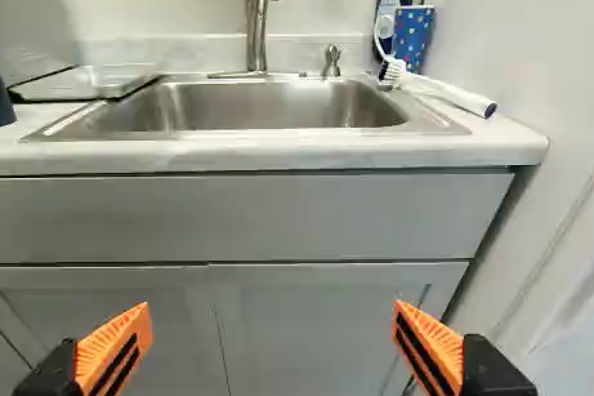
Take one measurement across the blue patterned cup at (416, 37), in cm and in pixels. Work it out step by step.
Actual size ≈ 7.9 cm
Endpoints: (395, 36), (429, 39)
Size in pixels = √((429 − 395)² + (39 − 36)²) = 34 px
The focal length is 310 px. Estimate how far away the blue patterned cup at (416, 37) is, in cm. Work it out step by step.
Distance = focal length × actual size / size in pixels = 310 × 7.9 / 34 = 72.0 cm
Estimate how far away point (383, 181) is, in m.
0.430
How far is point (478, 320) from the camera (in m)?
0.532
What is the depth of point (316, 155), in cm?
41.2
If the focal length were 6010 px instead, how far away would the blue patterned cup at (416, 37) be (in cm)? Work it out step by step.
Distance = focal length × actual size / size in pixels = 6010 × 7.9 / 34 = 1396.4 cm
